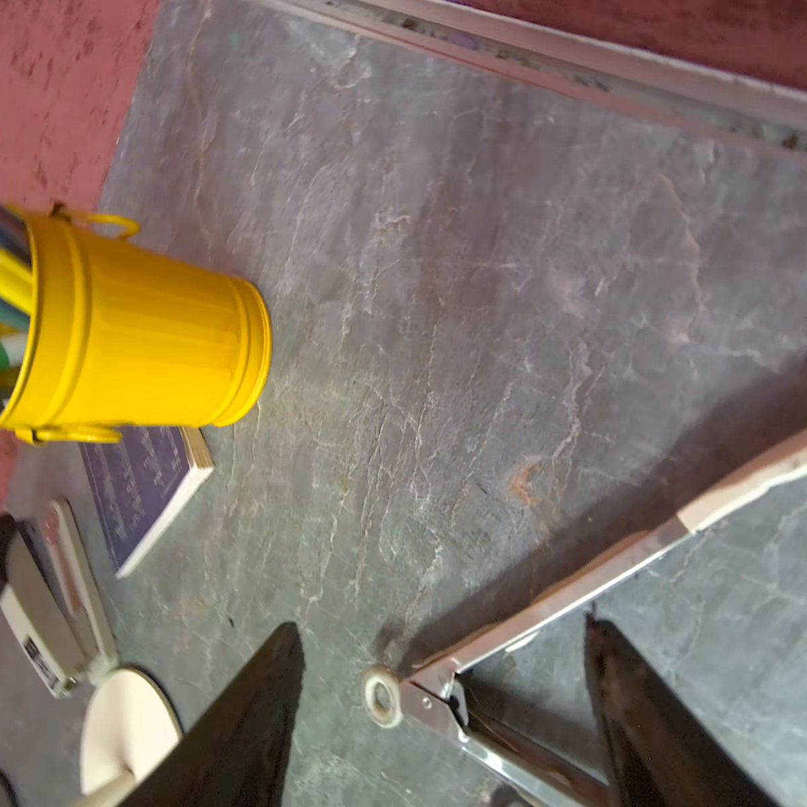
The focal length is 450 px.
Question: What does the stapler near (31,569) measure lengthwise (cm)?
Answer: It's 14 cm long.

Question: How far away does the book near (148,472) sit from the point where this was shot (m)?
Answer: The depth is 0.32 m.

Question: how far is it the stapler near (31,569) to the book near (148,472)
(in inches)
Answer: roughly 5 in

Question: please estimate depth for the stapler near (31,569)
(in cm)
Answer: Around 35 cm.

